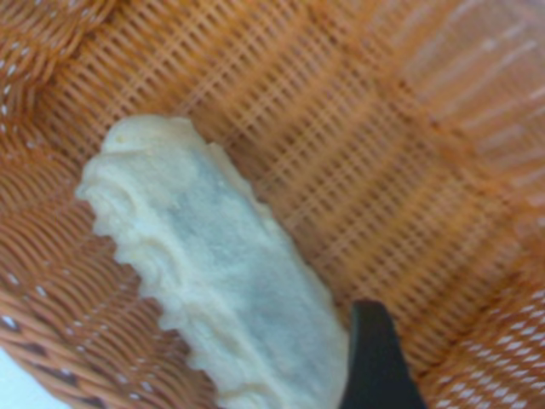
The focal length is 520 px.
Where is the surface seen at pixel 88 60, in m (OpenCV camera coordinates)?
(-0.078, -0.065, 0.228)

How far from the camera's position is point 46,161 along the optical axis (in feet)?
0.713

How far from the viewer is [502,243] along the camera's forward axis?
0.818 ft

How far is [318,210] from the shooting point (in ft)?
0.791

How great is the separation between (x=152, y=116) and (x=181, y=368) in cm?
9.7

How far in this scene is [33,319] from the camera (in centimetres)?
16.5

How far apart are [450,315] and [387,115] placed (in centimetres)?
10.0

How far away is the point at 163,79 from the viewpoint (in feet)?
0.762

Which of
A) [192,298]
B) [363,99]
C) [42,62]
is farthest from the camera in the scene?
[363,99]

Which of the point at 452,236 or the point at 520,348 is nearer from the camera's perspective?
the point at 520,348

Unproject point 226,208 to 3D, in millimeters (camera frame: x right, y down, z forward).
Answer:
(-16, 0, 199)

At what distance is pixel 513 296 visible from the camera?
247 millimetres

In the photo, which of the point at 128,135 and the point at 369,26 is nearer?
the point at 128,135

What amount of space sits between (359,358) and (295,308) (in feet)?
0.349

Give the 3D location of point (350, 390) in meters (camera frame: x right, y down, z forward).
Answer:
(0.014, 0.030, 0.086)

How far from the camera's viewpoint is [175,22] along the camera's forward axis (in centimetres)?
23.1

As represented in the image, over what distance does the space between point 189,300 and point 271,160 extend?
81mm

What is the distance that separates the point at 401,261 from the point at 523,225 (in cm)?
5.8

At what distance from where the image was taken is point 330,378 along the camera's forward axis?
0.202 metres

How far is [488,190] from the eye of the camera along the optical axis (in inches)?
9.55

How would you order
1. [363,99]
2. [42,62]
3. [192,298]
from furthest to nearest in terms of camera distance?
[363,99] > [42,62] > [192,298]

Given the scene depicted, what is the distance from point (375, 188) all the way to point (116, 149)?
11.8 centimetres
